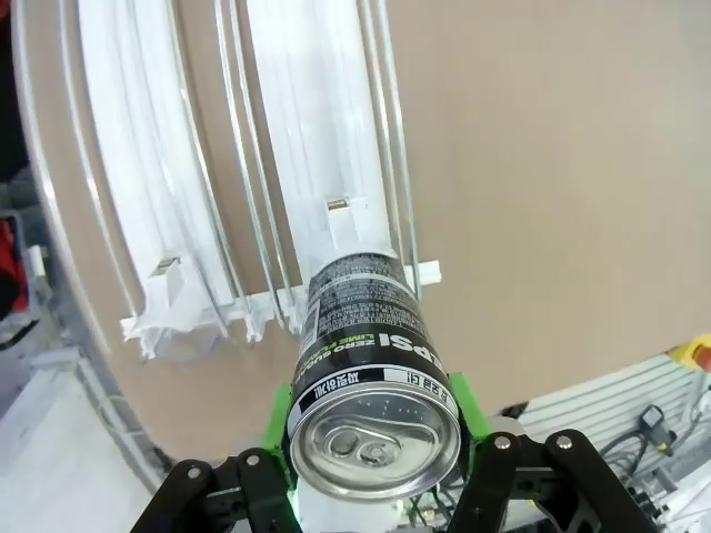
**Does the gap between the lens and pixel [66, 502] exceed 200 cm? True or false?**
false

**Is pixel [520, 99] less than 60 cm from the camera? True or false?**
true

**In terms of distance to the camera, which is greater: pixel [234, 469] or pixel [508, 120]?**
pixel [508, 120]

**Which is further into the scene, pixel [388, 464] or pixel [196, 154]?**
pixel [196, 154]

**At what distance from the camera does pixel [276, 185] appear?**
25.1 cm

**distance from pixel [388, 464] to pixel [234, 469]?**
4.7 cm

